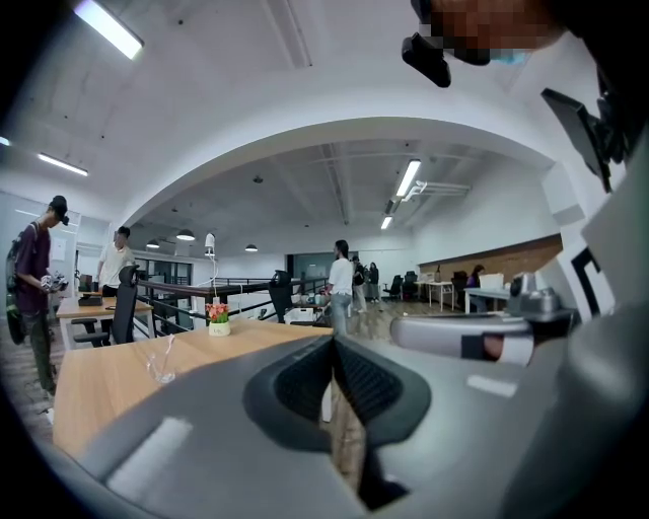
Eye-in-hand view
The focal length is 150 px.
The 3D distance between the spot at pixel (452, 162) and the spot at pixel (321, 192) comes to 3.22 m.
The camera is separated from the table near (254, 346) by 0.64 m.
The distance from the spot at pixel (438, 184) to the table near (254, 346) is 3.53 m.
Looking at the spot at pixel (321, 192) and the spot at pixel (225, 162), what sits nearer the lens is the spot at pixel (225, 162).
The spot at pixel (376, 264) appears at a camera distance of 5.71 m.
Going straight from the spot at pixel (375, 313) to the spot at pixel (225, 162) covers 4.26 m.
